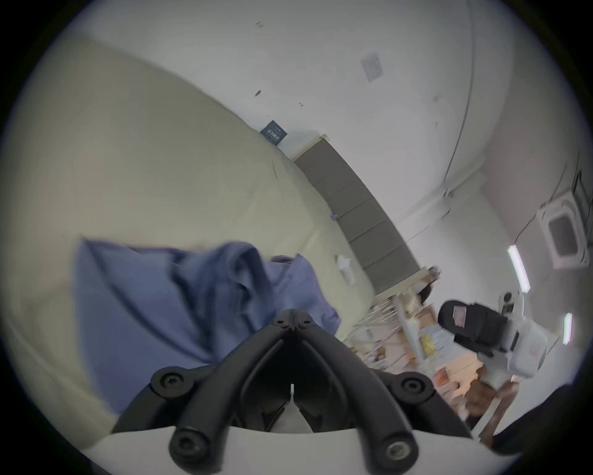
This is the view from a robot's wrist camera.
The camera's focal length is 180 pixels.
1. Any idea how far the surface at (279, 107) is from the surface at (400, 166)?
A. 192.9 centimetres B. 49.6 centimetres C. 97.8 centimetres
A
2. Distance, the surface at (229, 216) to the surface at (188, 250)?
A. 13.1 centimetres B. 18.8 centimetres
A
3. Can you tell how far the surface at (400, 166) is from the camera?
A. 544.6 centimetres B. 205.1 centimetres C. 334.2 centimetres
B
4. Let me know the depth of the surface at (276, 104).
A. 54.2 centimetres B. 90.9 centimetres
B
